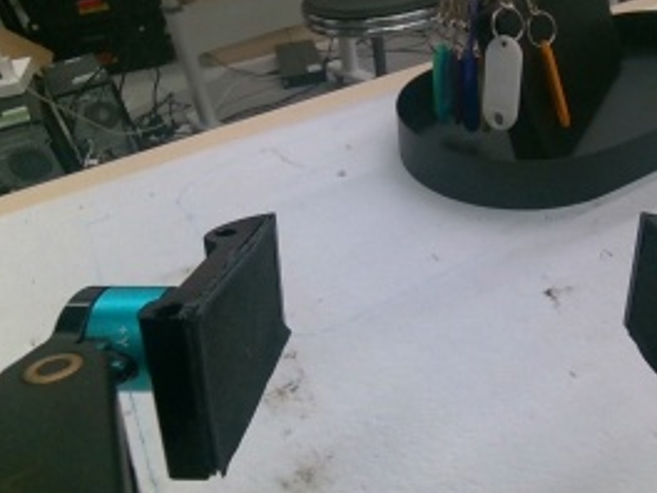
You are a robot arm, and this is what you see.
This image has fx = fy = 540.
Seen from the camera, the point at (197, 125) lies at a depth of 181.4 centimeters.
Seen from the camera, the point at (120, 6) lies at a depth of 233.7 centimeters.
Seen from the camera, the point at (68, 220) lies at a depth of 34.0 centimeters.
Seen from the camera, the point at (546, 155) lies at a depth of 28.9 centimeters.
